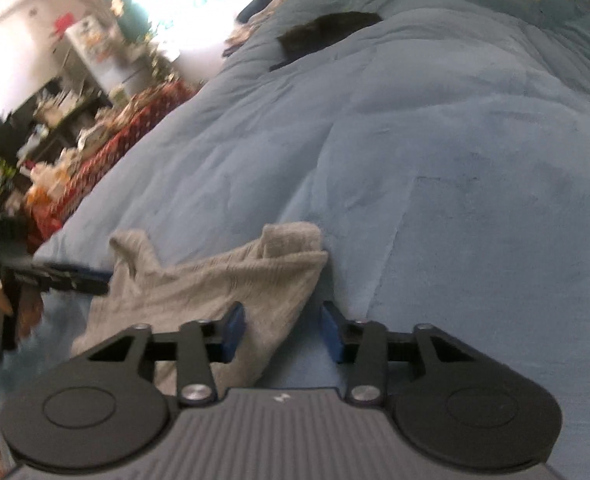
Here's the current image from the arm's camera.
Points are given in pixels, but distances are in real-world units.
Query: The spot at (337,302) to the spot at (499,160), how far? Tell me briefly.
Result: I get 5.5 in.
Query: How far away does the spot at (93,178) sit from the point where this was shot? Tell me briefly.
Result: About 40.5 in.
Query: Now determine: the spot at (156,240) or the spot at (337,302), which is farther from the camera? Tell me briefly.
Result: The spot at (156,240) is further away.
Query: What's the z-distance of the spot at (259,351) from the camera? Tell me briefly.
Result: Close to 5.4 in.
